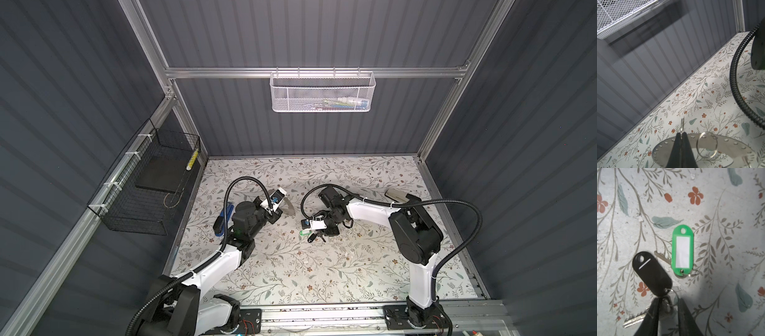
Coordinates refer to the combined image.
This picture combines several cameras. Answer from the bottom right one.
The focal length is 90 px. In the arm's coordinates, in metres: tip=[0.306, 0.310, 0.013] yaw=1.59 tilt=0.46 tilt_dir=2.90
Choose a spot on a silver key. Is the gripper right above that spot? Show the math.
Silver key: pixel (635, 319)
Where the gripper would land: (666, 300)
Error right in the image ~ -0.033 m
Error up in the image ~ -0.016 m
Image right, in the arm's axes = (cos(yaw), sin(yaw)) = (cos(1.59), sin(1.59)) = (-0.019, 1.000)
Image up, in the arm's axes = (-sin(yaw), cos(yaw)) = (-1.000, -0.019)
Move = error right * image right + error up * image up = -0.033 * (-0.019, 1.000) + (-0.016) * (-1.000, -0.019) = (0.017, -0.033) m
Target = tip + move = (0.306, 0.310) + (0.017, -0.033) = (0.323, 0.277) m
Length of the move = sqrt(0.017**2 + (-0.033)**2) = 0.037 m
Lined up (within 0.02 m)? 0.037 >= 0.02, so no
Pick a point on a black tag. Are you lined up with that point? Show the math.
Black tag: pixel (652, 272)
Where the gripper would land: (666, 300)
Error right in the image ~ -0.015 m
Error up in the image ~ 0.028 m
Image right, in the arm's axes = (cos(yaw), sin(yaw)) = (cos(1.59), sin(1.59)) = (-0.019, 1.000)
Image up, in the arm's axes = (-sin(yaw), cos(yaw)) = (-1.000, -0.019)
Move = error right * image right + error up * image up = -0.015 * (-0.019, 1.000) + 0.028 * (-1.000, -0.019) = (-0.028, -0.016) m
Target = tip + move = (0.306, 0.310) + (-0.028, -0.016) = (0.278, 0.294) m
Length of the move = sqrt((-0.028)**2 + (-0.016)**2) = 0.032 m
Lined up (within 0.02 m)? 0.032 >= 0.02, so no
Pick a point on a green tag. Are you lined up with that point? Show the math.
Green tag: pixel (682, 251)
Where the gripper would land: (666, 300)
Error right in the image ~ 0.016 m
Error up in the image ~ 0.050 m
Image right, in the arm's axes = (cos(yaw), sin(yaw)) = (cos(1.59), sin(1.59)) = (-0.019, 1.000)
Image up, in the arm's axes = (-sin(yaw), cos(yaw)) = (-1.000, -0.019)
Move = error right * image right + error up * image up = 0.016 * (-0.019, 1.000) + 0.050 * (-1.000, -0.019) = (-0.050, 0.015) m
Target = tip + move = (0.306, 0.310) + (-0.050, 0.015) = (0.256, 0.325) m
Length of the move = sqrt((-0.050)**2 + 0.015**2) = 0.052 m
Lined up (within 0.02 m)? 0.052 >= 0.02, so no
